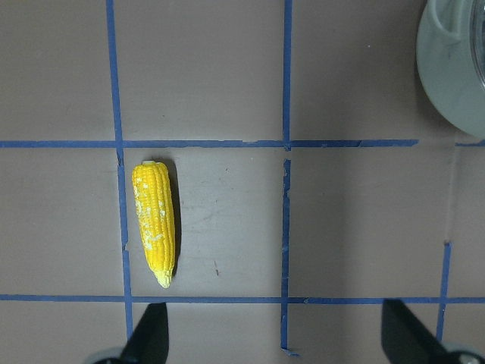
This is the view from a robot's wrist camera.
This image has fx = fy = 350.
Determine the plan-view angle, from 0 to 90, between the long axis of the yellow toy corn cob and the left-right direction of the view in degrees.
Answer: 85°
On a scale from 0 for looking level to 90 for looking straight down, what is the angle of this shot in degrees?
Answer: 80°
